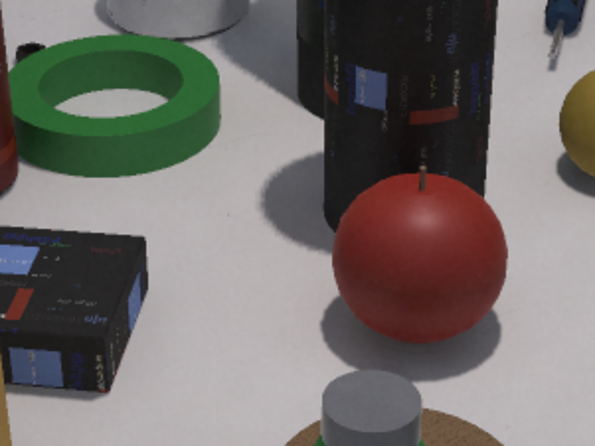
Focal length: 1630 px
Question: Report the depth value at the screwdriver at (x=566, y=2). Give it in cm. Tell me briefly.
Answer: The screwdriver at (x=566, y=2) has a depth from the camera of 93.4 cm.

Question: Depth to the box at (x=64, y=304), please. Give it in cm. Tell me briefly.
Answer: Relative to the camera, the box at (x=64, y=304) sits at a depth of 67.0 cm.

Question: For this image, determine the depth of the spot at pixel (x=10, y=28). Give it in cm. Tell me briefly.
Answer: The depth of the spot at pixel (x=10, y=28) is 95.7 cm.

